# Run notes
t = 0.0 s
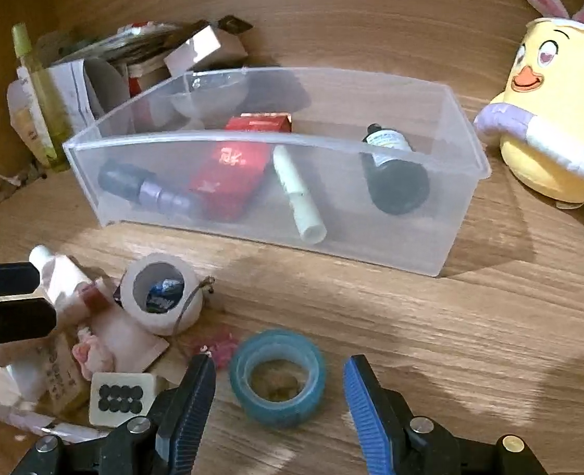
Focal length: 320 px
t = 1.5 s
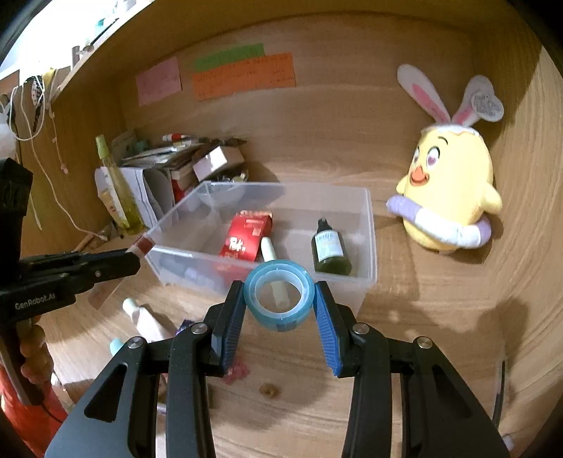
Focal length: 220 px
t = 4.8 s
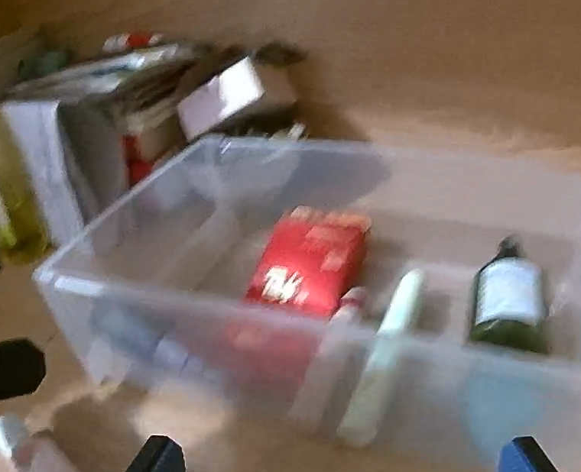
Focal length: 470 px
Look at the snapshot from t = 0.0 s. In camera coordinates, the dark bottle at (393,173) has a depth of 13.7 cm.
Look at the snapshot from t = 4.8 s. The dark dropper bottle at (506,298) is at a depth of 19.8 cm.
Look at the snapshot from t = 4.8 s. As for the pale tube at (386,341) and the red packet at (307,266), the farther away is the red packet.
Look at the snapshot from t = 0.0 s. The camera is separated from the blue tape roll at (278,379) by 13.3 cm.
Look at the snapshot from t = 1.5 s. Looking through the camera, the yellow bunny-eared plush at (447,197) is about 19.0 cm away.
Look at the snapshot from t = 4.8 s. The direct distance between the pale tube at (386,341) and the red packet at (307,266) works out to 13.3 cm.
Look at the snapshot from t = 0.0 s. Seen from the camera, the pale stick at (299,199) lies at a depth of 16.6 cm.
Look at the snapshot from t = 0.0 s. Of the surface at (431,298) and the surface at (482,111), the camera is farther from the surface at (482,111).
